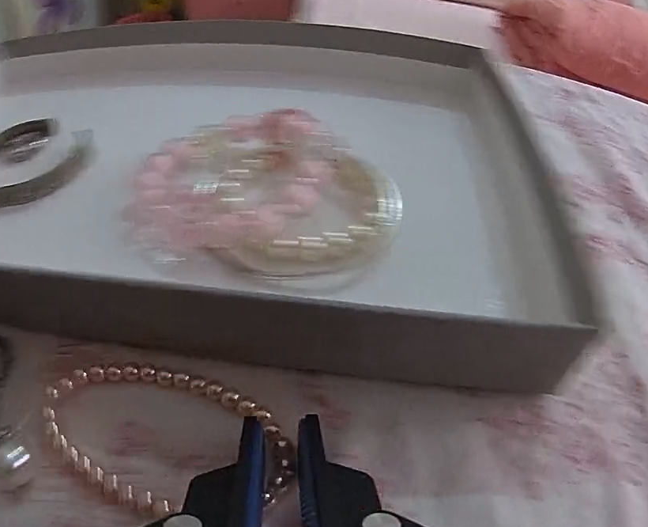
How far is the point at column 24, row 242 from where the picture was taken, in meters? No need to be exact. 0.17
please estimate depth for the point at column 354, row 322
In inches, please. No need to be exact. 5
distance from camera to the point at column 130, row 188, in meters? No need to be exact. 0.19
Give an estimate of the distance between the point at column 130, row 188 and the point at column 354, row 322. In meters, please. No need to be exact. 0.13
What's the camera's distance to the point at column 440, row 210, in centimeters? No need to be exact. 20
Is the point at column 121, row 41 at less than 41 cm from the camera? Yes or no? Yes
